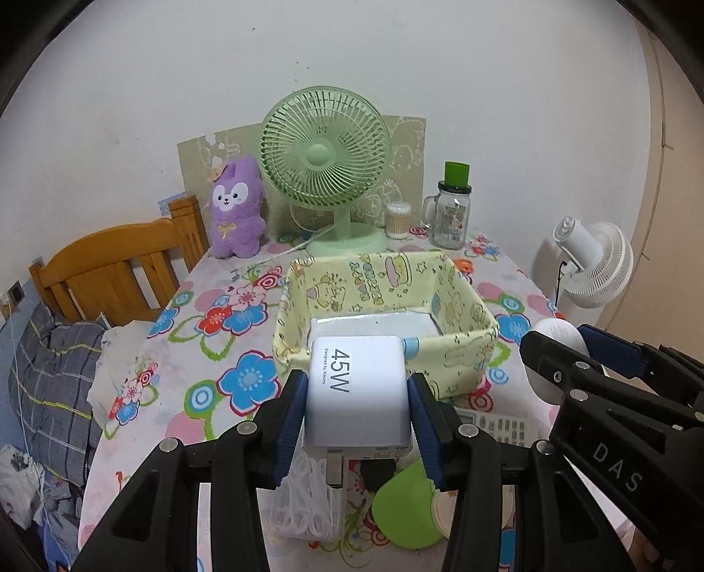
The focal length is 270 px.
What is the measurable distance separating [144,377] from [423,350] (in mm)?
364

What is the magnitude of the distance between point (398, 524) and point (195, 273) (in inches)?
22.64

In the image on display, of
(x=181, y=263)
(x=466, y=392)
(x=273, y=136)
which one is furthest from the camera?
(x=181, y=263)

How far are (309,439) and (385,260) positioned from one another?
0.265 metres

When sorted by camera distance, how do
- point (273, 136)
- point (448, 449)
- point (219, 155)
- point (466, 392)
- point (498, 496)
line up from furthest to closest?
point (219, 155) > point (273, 136) > point (466, 392) > point (448, 449) > point (498, 496)

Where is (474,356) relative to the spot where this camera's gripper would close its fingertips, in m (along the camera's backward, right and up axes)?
(-0.095, 0.108, -0.009)

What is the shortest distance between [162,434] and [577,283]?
3.211 feet

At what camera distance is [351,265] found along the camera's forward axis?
0.326 meters

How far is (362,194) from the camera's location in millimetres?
427

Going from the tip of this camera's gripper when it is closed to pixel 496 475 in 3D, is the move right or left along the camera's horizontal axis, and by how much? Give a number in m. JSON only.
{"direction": "right", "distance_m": 0.037}

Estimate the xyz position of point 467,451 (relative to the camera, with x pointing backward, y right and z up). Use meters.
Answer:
(-0.066, 0.033, -0.042)

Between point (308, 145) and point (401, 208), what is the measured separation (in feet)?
0.910

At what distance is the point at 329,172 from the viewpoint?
14.74 inches

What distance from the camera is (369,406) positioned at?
0.102 meters

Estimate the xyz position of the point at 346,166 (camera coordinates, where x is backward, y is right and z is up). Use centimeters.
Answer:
(-36.9, -1.2, 21.4)

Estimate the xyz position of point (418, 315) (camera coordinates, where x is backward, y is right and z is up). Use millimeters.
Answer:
(-367, 88, -10)

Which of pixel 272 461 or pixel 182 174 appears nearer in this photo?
pixel 272 461

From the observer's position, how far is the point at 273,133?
34.7 centimetres

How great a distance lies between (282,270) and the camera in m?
0.500

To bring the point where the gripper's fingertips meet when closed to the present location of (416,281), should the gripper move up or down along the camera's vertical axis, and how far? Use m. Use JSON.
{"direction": "up", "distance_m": 0.069}

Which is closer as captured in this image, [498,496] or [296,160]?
[498,496]

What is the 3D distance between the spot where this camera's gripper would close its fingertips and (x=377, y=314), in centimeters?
24.1

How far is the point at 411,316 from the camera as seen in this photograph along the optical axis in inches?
14.41

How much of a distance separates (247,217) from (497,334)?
512mm

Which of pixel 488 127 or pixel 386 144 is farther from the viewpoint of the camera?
pixel 488 127

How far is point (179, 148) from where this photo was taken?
0.467m

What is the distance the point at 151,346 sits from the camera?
33.7cm
